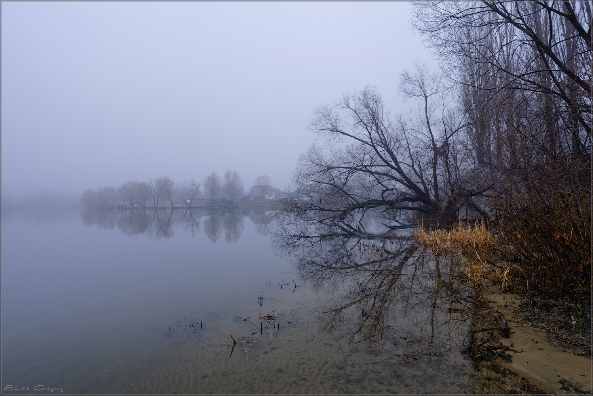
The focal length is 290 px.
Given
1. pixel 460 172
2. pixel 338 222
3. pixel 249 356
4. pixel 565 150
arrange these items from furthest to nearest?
pixel 338 222 > pixel 460 172 > pixel 565 150 > pixel 249 356

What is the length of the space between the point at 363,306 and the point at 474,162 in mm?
12402

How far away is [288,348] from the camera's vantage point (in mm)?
3803

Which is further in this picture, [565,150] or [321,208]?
[321,208]

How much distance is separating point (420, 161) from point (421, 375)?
1480 centimetres

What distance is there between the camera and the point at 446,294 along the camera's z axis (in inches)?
202

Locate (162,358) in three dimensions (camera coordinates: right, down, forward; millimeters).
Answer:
(-1758, 2109, 3834)

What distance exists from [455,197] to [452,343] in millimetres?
11690

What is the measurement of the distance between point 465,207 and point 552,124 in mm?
8777

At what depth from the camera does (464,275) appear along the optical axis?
598 centimetres

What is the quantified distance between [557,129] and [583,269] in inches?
122

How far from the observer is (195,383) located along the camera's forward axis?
10.6ft

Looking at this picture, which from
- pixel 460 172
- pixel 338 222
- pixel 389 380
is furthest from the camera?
pixel 338 222

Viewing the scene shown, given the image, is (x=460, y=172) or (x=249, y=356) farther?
(x=460, y=172)

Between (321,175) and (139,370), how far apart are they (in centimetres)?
1297

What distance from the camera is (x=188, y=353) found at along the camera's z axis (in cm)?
392

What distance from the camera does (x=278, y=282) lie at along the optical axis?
704 cm

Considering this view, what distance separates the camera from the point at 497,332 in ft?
11.6

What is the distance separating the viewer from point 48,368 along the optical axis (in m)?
3.85

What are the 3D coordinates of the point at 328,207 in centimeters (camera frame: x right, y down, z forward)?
(189, 53, 1711)

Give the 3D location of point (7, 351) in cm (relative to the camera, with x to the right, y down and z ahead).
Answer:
(-434, 229, 439)

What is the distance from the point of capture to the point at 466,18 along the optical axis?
702 cm

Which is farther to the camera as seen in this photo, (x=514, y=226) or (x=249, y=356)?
(x=514, y=226)
